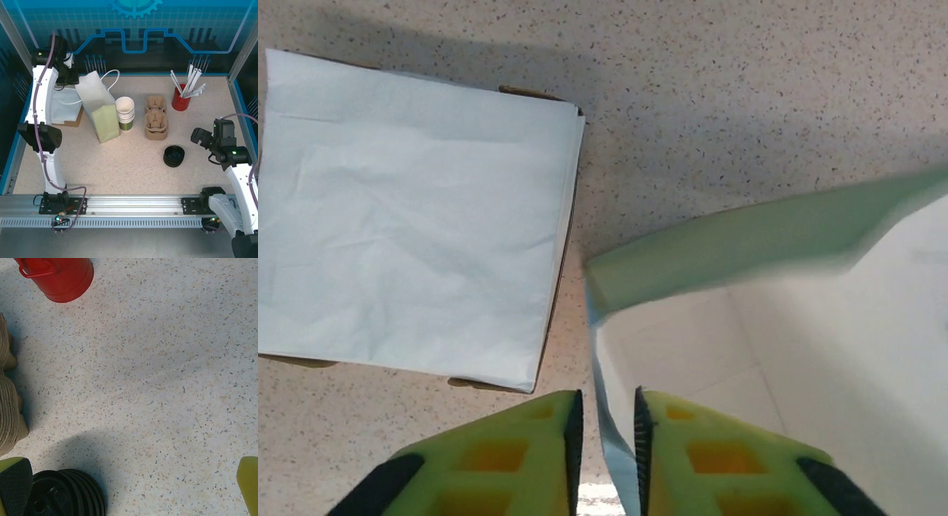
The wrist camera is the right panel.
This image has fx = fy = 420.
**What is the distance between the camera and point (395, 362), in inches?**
11.4 inches

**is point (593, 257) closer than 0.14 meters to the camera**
No

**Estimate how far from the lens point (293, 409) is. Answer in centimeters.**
33.9 centimeters

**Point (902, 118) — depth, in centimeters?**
37.2 centimeters

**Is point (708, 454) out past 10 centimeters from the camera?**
No

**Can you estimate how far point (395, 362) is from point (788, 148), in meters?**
0.358 meters

